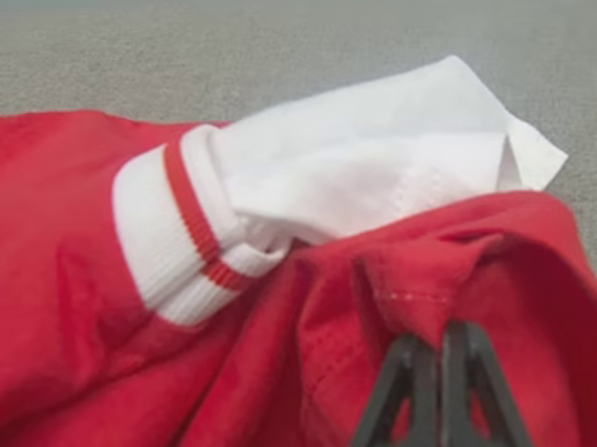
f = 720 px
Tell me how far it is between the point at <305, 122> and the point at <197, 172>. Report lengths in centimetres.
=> About 2.3 centimetres.
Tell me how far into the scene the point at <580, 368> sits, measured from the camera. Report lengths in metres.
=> About 0.107 metres.
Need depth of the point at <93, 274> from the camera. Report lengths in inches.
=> About 4.7 inches.
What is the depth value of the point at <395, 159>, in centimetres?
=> About 12.5 centimetres.
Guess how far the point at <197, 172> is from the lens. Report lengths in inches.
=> About 4.9 inches.
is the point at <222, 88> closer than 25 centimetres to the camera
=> No.
